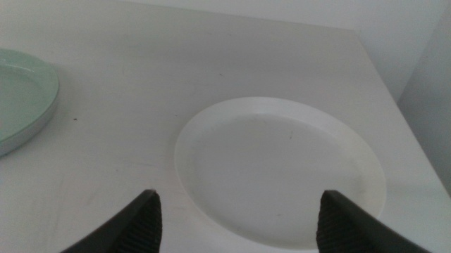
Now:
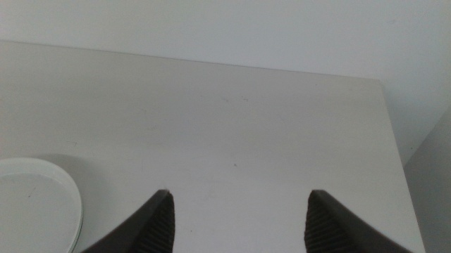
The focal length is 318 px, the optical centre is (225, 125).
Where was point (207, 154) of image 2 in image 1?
[191, 66]
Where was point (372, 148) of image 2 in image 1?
[354, 70]
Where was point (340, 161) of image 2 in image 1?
[324, 76]
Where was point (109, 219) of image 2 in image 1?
[84, 105]
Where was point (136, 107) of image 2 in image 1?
[116, 32]
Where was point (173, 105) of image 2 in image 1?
[155, 33]
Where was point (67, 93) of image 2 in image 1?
[43, 18]
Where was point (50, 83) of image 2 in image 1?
[26, 11]
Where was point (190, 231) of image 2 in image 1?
[174, 116]
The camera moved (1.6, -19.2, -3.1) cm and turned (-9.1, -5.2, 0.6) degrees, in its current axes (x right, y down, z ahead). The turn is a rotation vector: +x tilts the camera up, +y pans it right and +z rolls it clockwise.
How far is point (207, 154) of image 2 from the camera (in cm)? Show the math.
Same point in image 1: (191, 66)
Lens distortion: small
Corrected for the turn = (191, 66) rotated by (9.1, 5.2, -0.6) degrees = (218, 12)
Shift in y = 12 - 154 = -142 px
Pixels from centre = 12 - 125 = -113 px
Depth = (focal length * move down - pixels from centre * move ahead) / shift = (318 * (-19.2) - (-113) * (-3.1)) / (-142) = (-6105.6 - 350.3) / (-142) = -6455.9 / (-142) = 45.5 cm
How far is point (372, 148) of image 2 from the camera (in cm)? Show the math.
Same point in image 1: (354, 70)
Lens distortion: small
Corrected for the turn = (354, 70) rotated by (9.1, 5.2, -0.6) degrees = (395, 11)
Shift in y = 11 - 148 = -137 px
Pixels from centre = 11 - 125 = -114 px
Depth = (focal length * move down - pixels from centre * move ahead) / shift = (318 * (-19.2) - (-114) * (-3.1)) / (-137) = (-6105.6 - 353.4) / (-137) = -6459 / (-137) = 47.1 cm
